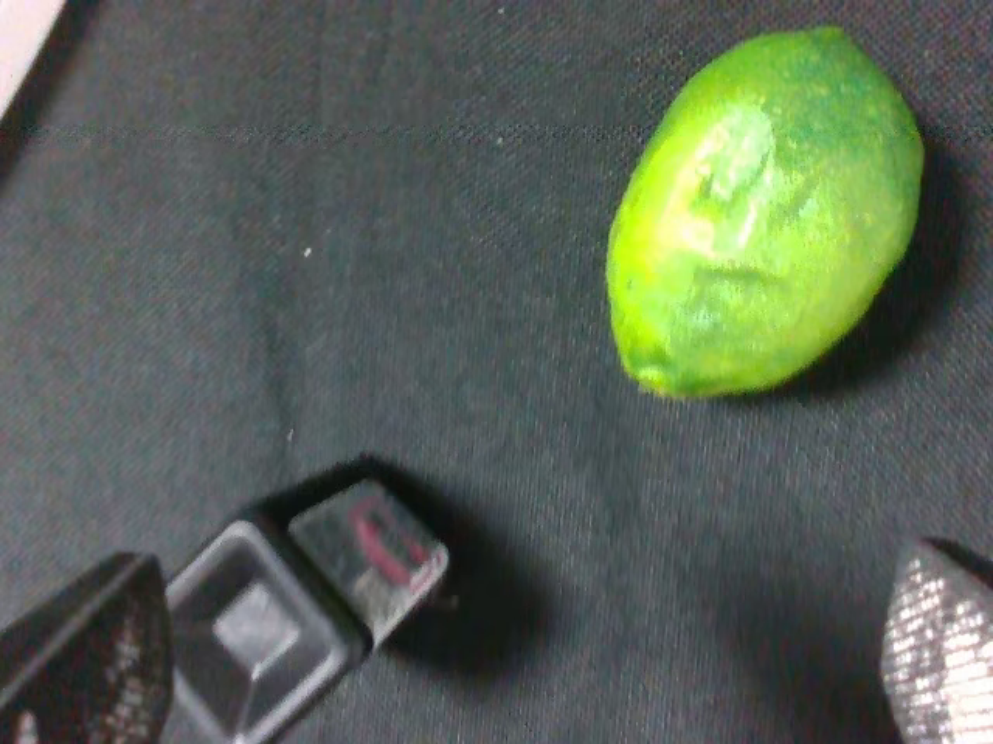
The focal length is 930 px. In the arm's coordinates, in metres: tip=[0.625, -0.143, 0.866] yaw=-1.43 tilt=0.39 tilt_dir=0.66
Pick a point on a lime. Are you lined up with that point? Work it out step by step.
Lime: pixel (767, 217)
Where the gripper would land: (611, 462)
Gap right in the image ~ 0.036 m
Gap up in the image ~ 0.060 m
Image right, in the arm's axes = (cos(yaw), sin(yaw)) = (cos(-1.43), sin(-1.43)) = (0.140, -0.990)
Image up, in the arm's axes = (-sin(yaw), cos(yaw)) = (0.990, 0.140)
Move = gap right * image right + gap up * image up = 0.036 * (0.140, -0.990) + 0.060 * (0.990, 0.140) = (0.064, -0.027) m
New position = tip + move = (0.625, -0.143) + (0.064, -0.027) = (0.689, -0.170) m
Distance to move = sqrt(0.064**2 + (-0.027)**2) = 0.069 m
Lined up (within 0.02 m)? 0.069 >= 0.02, so no
